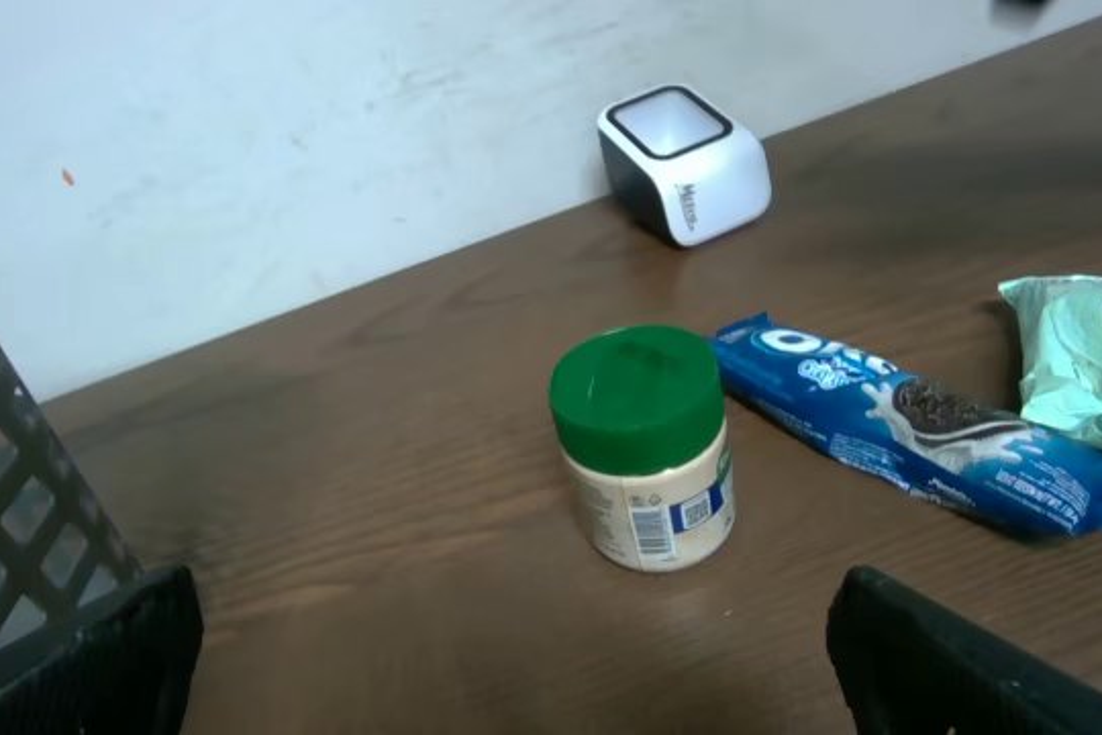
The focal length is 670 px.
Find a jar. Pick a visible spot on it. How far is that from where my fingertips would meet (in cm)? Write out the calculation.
Where the fingertips would meet: at (502, 603), depth ~ 9.5 cm
Jar: at (637, 409), depth ~ 24.1 cm
Forward = object depth - fingertip depth = 24.1 - 9.5 = 14.6 cm
Right of the fingertips ~ 4.8 cm
Down from the fingertips ~ -1.9 cm
Total distance = sqrt(forward**2 + right**2 + down**2) = sqrt(14.6**2 + 4.8**2 + (-1.9)**2) = 15.5 cm
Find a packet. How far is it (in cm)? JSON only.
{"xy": [982, 462], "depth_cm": 24.5}
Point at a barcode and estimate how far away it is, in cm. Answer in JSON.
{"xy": [652, 523], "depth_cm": 25.7}
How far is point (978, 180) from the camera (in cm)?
46.7
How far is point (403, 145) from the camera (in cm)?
55.7
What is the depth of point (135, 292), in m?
0.564
